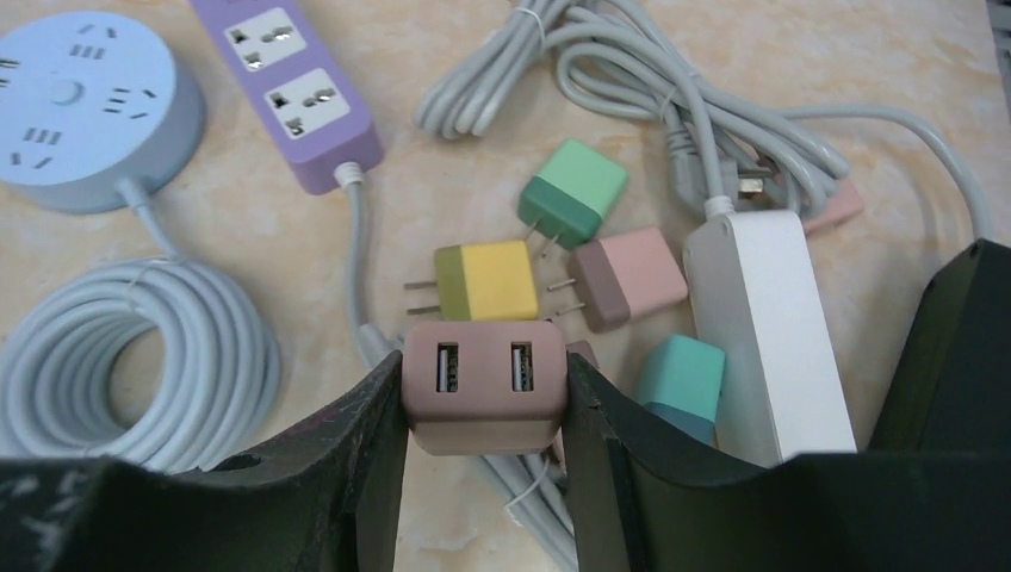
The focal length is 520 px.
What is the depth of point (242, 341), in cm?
21.8
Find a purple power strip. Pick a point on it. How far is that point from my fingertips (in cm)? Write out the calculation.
Where the fingertips would meet: at (492, 360), depth ≈ 14.9 cm
Purple power strip: at (306, 101), depth ≈ 26.4 cm
Forward = object depth - fingertip depth = 26.4 - 14.9 = 11.5 cm
Right of the fingertips ≈ -9.9 cm
Down from the fingertips ≈ -11.7 cm
Straight-line distance = √(forward² + right² + down²) = √(11.5² + (-9.9)² + (-11.7)²) = 19.2 cm
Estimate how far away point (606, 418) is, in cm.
9.5
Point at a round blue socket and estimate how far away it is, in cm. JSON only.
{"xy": [99, 92], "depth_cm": 26.2}
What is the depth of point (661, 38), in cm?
26.5
